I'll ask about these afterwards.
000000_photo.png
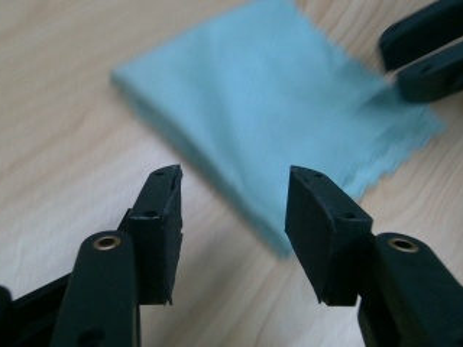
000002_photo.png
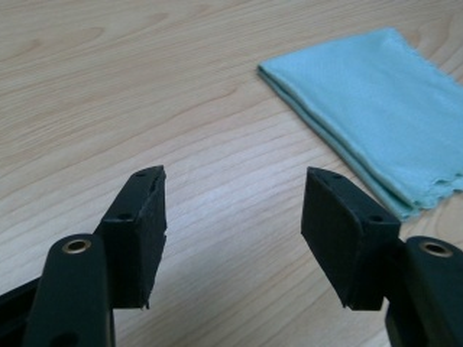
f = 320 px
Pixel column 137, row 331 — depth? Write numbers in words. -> Eleven centimetres.
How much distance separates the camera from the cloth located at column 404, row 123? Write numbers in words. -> Twenty centimetres.
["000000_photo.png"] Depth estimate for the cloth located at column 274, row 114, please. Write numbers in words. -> Seventeen centimetres.
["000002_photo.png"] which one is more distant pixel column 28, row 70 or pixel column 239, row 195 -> Pixel column 28, row 70.
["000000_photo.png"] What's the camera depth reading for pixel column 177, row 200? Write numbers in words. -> Nine centimetres.
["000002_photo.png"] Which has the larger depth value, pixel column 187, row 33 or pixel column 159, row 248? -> Pixel column 187, row 33.
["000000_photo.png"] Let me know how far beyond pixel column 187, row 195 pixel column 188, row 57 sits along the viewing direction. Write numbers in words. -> Four centimetres.
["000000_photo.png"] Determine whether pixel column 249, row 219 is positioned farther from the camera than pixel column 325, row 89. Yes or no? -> No.
